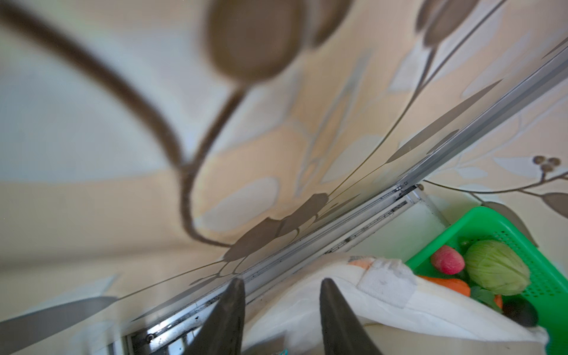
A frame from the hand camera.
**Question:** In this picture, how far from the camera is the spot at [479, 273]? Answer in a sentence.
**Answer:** I'd estimate 40.4 cm.

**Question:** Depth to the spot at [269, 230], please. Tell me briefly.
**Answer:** 23.1 cm or so.

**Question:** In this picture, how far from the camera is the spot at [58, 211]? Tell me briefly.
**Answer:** Around 6.1 cm.

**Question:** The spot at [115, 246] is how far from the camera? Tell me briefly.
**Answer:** About 9.3 cm.

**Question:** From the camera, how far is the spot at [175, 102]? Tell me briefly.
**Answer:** 5.2 cm from the camera.

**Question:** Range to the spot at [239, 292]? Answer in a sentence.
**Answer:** It's 8.3 cm away.

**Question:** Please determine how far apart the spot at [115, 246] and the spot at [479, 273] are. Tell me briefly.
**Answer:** Close to 59.2 cm.

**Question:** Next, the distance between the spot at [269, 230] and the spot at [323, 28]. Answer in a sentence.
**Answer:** The distance is about 20.1 cm.

